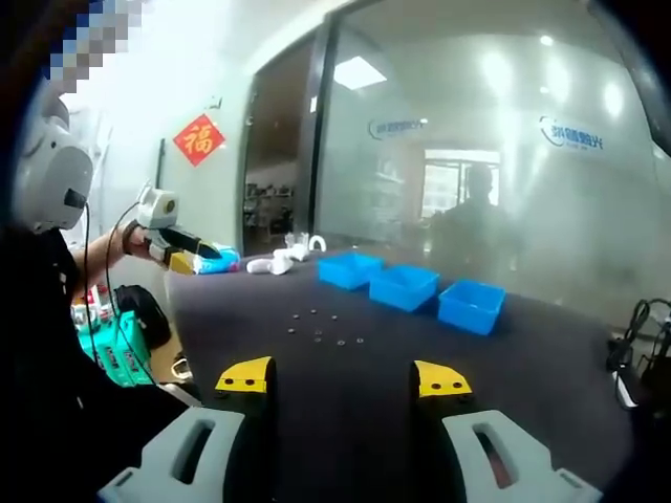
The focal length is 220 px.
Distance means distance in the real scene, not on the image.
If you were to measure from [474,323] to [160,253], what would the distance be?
53.1 cm

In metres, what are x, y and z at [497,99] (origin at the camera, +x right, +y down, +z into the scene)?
(0.480, -0.507, 0.445)

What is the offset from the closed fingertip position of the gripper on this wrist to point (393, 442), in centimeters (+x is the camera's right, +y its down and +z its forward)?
(3.0, 10.9, 1.5)

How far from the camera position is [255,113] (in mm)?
1442

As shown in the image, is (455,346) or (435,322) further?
(435,322)

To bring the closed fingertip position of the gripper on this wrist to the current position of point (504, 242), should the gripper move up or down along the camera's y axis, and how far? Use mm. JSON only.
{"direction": "up", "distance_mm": 100}

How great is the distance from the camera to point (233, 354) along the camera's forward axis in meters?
0.245

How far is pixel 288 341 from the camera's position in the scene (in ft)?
0.978

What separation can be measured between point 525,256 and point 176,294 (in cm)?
91.6

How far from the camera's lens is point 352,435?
152 mm

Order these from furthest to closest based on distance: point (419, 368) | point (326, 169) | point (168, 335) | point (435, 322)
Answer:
point (168, 335)
point (326, 169)
point (435, 322)
point (419, 368)

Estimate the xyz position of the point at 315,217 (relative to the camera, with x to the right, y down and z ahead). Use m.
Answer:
(-0.152, -0.192, 1.042)

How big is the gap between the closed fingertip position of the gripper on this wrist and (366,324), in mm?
246

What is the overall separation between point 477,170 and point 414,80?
42.9 cm

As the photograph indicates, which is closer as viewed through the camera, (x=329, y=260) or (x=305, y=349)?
(x=305, y=349)

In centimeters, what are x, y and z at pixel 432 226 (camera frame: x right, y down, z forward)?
(28.3, -10.2, 69.2)

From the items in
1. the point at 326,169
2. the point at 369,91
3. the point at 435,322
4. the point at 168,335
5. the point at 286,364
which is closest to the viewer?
the point at 286,364

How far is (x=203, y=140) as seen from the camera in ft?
4.181

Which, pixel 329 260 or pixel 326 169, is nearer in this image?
pixel 329 260

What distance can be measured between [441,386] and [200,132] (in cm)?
193.7

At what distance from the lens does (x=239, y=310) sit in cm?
36.8

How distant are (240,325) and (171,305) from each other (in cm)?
18.0

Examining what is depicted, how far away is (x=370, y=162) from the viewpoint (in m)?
0.808

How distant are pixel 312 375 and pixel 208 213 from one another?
168.3 centimetres

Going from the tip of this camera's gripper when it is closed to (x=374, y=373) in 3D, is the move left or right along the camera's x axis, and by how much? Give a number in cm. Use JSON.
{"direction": "right", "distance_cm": 2.3}

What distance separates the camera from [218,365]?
219mm

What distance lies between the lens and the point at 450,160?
609 millimetres
